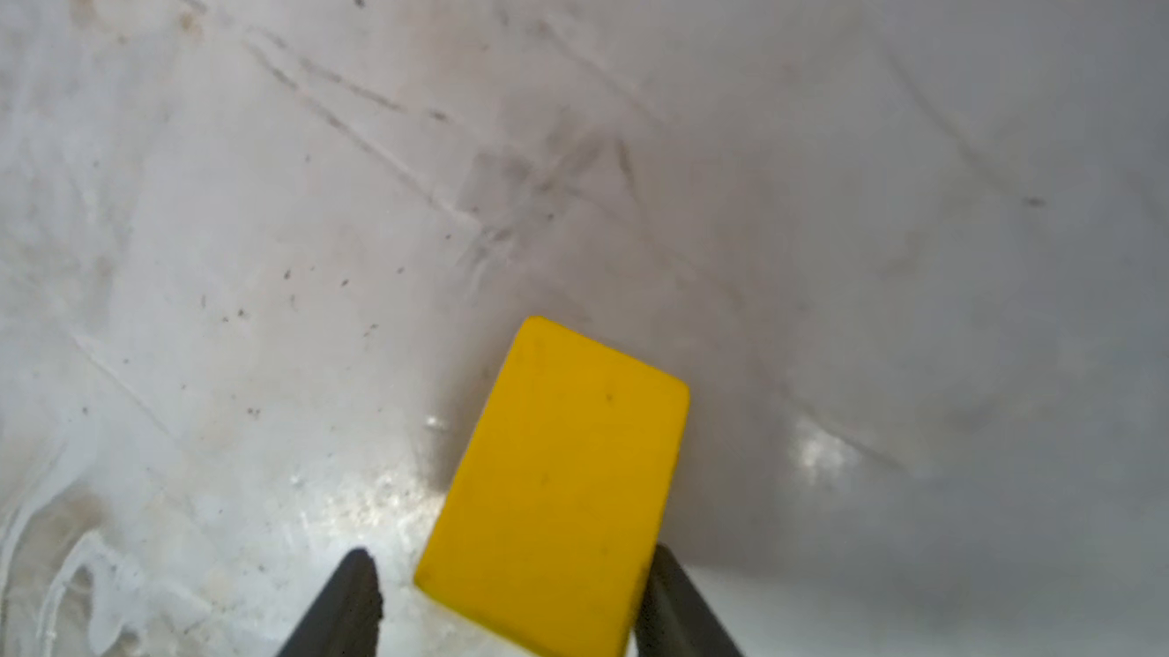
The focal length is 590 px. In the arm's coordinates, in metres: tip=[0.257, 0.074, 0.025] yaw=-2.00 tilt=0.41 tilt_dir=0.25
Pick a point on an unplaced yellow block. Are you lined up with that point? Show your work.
Unplaced yellow block: at (557, 495)
Where the gripper would land: (521, 528)
Offset right in the picture ≈ 0.010 m
Offset up in the picture ≈ 0.018 m
Picture right, in the arm's axes = (cos(yaw), sin(yaw)) = (cos(-2.00), sin(-2.00)) = (-0.416, -0.909)
Picture up, in the arm's axes = (-sin(yaw), cos(yaw)) = (0.909, -0.416)
Move = offset right × picture right + offset up × picture up = 0.010 × (-0.416, -0.909) + 0.018 × (0.909, -0.416) = (0.012, -0.017) m
Target = tip + move = (0.257, 0.074) + (0.012, -0.017) = (0.269, 0.057) m
Length of the move = √(0.012² + (-0.017)²) = 0.021 m
Lined up (within 0.02 m)? 0.021 ≥ 0.02, so no
